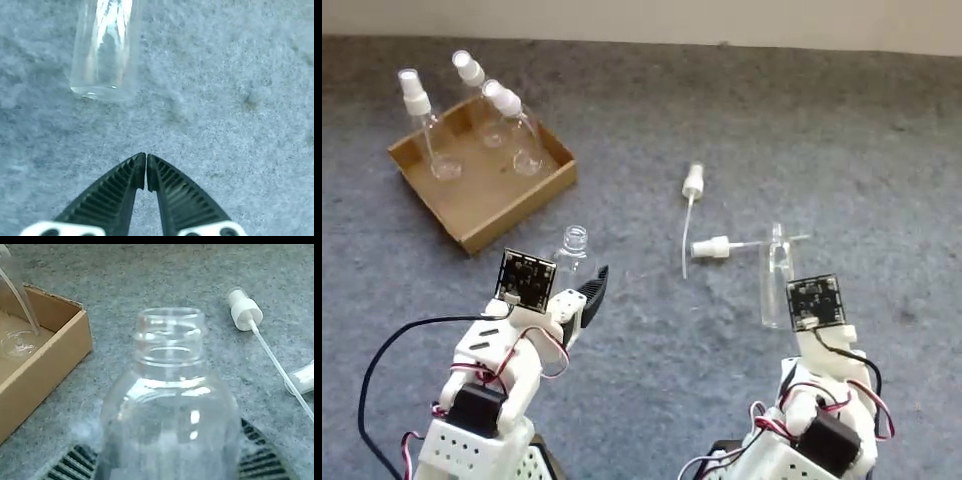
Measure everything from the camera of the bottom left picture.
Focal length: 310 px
Prompt: Tell me the distance from the viewpoint to the surface at (x=90, y=274). A rough figure will do.
Response: approximately 34 cm

Prompt: what's the gap in depth from the surface at (x=19, y=335) to the surface at (x=105, y=259)
A rough figure will do.
Response: approximately 9 cm

Prompt: What distance is the surface at (x=20, y=337) from the camera at? A rough figure will do.
Response: approximately 27 cm

Prompt: Which has the lower depth value, the surface at (x=305, y=385) or the surface at (x=303, y=478)?
Response: the surface at (x=303, y=478)

Prompt: Has the surface at (x=304, y=464) got more than 15 cm of space between it and the camera? Yes or no?
Response: yes

